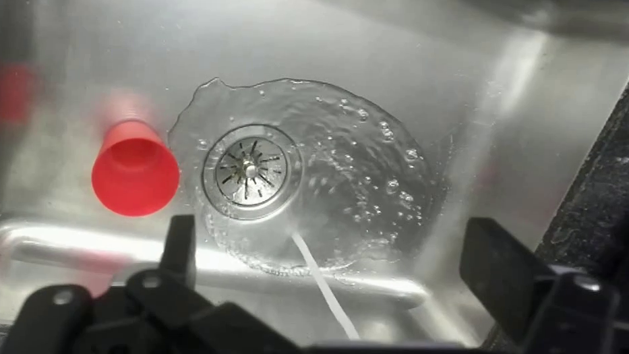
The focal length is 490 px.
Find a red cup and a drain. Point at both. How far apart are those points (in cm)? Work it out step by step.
Red cup: pixel (135, 168), depth ≈ 51.5 cm
Drain: pixel (252, 166), depth ≈ 54.4 cm
Gap in the image plane ≈ 12.2 cm
Depth gap = 54.4 − 51.5 = 2.9 cm
Distance = √(gap in the image plane² + depth gap²) = √(12.2² + 2.9²) = 12.5 cm
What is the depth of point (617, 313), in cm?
10.8
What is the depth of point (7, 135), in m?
0.482
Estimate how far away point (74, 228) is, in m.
0.520
